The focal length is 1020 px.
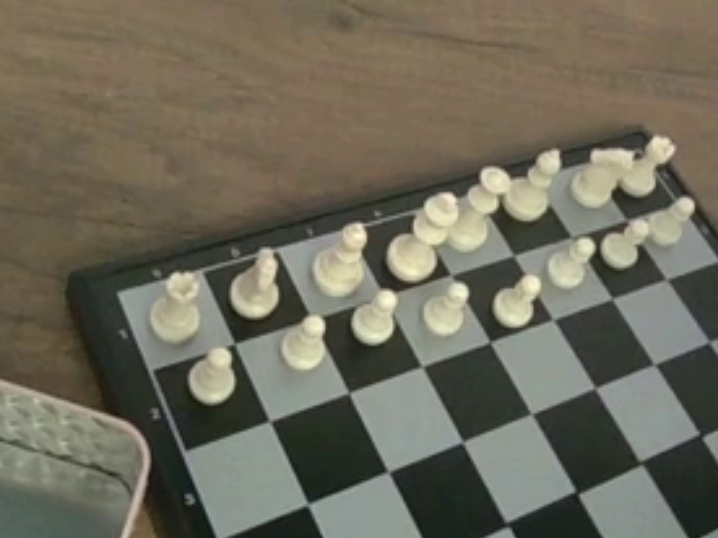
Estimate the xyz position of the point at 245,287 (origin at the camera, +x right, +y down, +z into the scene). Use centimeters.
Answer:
(-4.1, 0.6, 37.2)

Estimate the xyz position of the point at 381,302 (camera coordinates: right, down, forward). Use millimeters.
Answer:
(8, 12, 368)

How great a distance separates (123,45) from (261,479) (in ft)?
0.70

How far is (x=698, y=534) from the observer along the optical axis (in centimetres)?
37.9

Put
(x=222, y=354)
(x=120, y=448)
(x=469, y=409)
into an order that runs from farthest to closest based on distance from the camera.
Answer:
(x=469, y=409)
(x=222, y=354)
(x=120, y=448)

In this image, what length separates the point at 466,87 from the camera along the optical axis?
49.3 centimetres

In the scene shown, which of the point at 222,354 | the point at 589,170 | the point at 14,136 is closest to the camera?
the point at 222,354

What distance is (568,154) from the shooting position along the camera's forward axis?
0.47m

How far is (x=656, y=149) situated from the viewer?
445mm

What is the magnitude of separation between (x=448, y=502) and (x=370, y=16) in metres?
0.25

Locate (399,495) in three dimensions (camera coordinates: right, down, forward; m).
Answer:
(0.014, 0.077, 0.355)

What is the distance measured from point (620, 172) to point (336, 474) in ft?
0.61

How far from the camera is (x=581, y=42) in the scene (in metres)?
0.54

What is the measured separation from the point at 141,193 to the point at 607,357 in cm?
19.8

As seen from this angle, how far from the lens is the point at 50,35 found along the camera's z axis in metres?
0.44

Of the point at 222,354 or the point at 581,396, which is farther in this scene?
the point at 581,396

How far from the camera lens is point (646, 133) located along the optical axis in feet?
1.62

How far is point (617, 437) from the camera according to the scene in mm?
392

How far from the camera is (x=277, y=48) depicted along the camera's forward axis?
0.47 metres

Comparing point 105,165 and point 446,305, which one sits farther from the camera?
point 105,165

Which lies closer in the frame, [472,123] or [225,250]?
[225,250]

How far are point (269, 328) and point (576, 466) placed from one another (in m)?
0.12

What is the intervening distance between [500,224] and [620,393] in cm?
8.4
